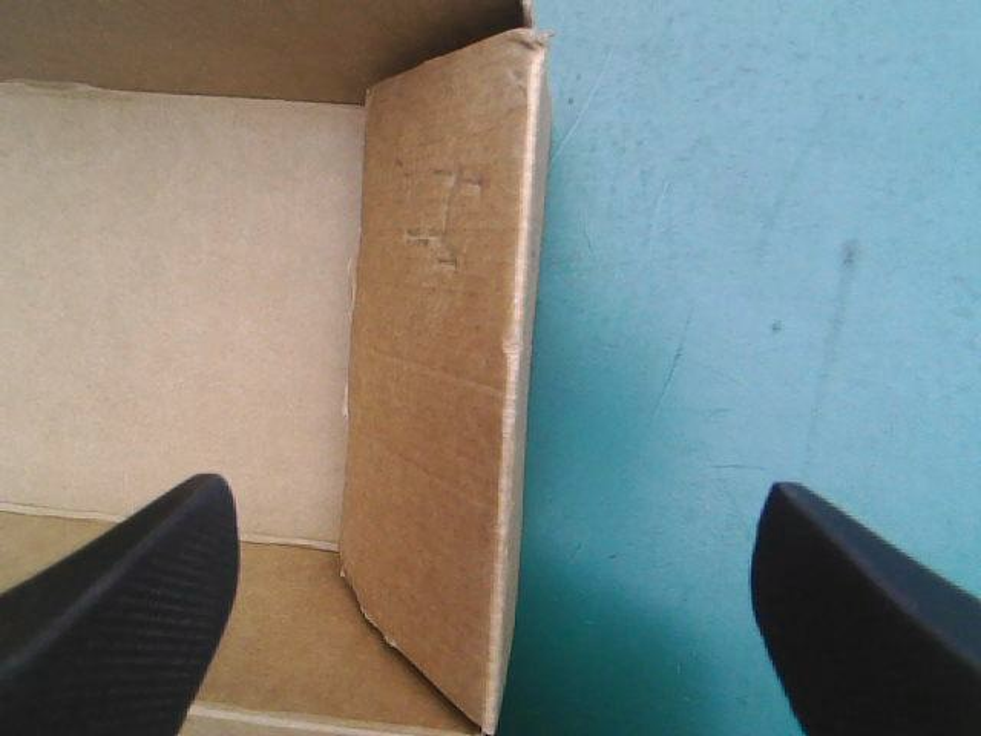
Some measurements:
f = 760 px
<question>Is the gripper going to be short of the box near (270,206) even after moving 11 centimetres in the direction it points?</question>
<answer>Yes.</answer>
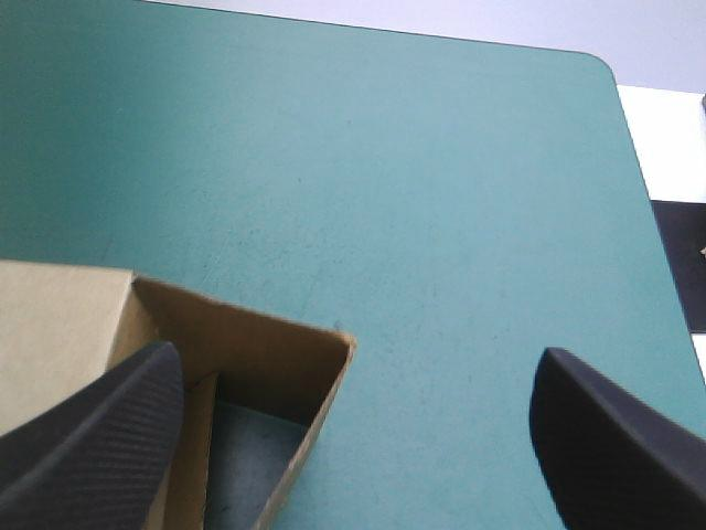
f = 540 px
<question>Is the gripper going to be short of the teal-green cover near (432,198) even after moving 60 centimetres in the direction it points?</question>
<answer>No.</answer>
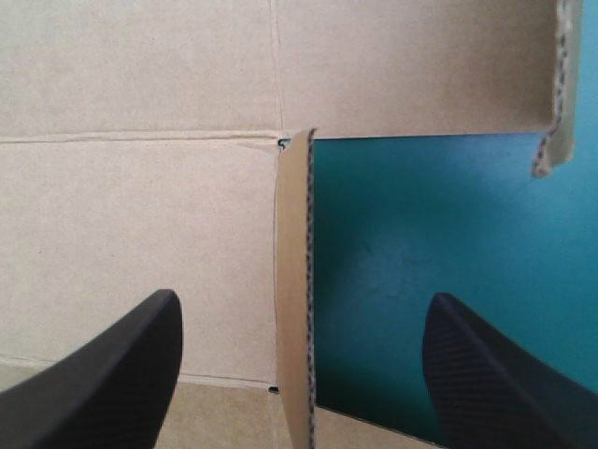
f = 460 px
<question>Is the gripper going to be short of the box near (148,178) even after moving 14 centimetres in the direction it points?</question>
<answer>No.</answer>
